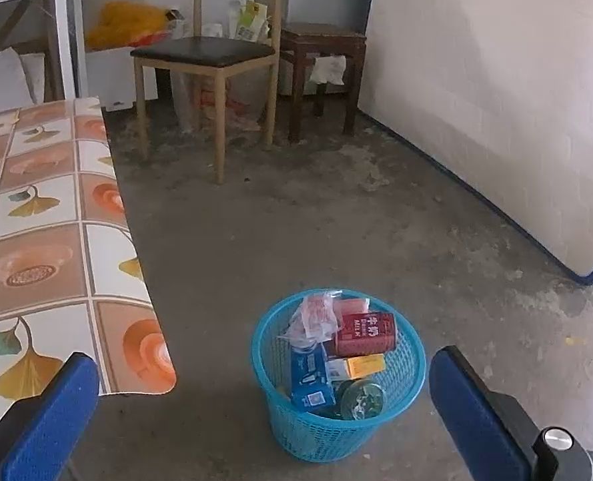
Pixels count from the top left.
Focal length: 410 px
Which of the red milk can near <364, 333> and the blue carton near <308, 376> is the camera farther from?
red milk can

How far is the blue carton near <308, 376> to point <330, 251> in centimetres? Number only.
61.5

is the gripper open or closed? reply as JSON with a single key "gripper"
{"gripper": "open"}

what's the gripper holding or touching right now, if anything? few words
nothing held

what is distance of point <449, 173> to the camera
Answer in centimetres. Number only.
150.3

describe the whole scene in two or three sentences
An indoor room with a bare grey concrete floor and a pale wall on the right. A blue plastic basket holding packaging, including a red can and a blue carton, stands on the floor near the camera, with a table under a patterned cover on the left. A wooden chair with a dark seat, a dark wooden stool and some bags are at the back.

